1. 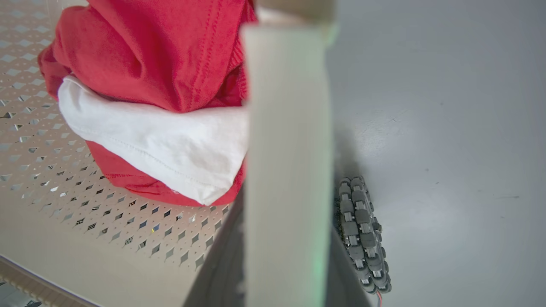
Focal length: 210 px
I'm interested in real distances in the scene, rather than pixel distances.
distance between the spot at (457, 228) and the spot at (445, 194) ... 4.1 inches
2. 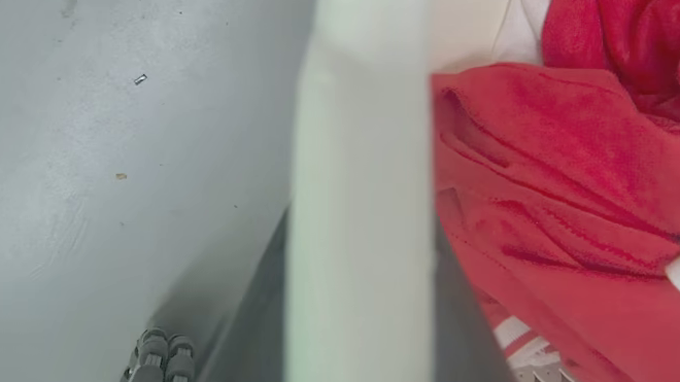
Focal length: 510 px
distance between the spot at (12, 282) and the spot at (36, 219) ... 2.1 inches
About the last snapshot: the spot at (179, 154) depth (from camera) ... 15.6 inches
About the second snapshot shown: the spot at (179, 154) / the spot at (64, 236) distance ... 4.2 inches
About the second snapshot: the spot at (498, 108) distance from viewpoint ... 7.7 inches
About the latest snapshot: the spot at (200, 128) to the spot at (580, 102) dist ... 11.3 inches
